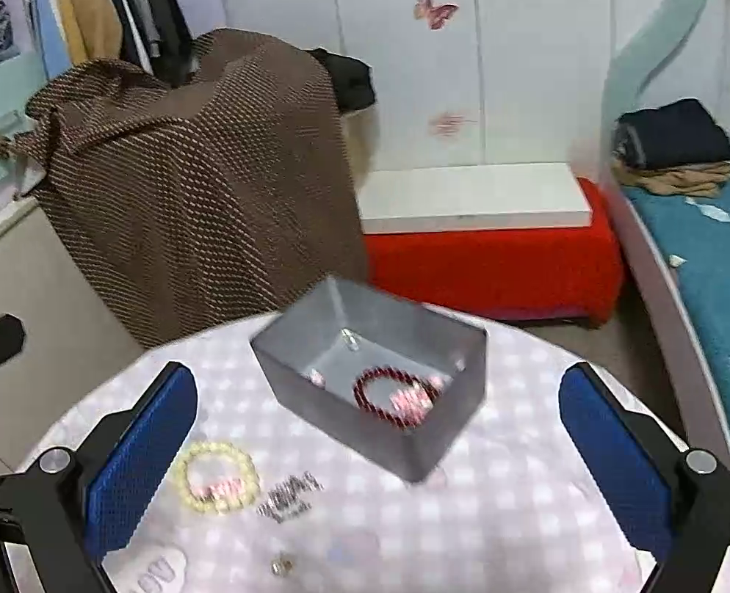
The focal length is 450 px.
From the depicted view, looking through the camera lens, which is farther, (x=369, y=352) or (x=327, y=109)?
(x=327, y=109)

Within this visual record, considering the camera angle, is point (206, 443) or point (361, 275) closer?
point (206, 443)

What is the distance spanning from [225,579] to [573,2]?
4.507 feet

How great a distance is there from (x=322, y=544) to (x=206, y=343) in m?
0.238

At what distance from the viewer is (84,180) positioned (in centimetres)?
72.1

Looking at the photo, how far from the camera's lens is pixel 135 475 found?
0.078 metres

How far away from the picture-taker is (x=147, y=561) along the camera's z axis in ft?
0.837

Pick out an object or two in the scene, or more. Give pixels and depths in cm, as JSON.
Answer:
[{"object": "round tabletop", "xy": [452, 555], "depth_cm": 24.1}]

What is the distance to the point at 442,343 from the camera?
32.7 cm

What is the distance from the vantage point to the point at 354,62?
42.15 inches

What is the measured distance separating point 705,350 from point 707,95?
2.980ft

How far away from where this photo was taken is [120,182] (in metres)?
0.701

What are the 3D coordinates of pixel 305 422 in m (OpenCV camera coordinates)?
(-0.046, 0.098, 0.341)

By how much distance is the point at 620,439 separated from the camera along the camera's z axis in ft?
0.257

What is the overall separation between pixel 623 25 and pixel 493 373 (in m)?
1.181

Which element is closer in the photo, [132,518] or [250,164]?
[132,518]

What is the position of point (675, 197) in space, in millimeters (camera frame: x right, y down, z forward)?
(792, -228, 940)

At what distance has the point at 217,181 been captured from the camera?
2.142 ft
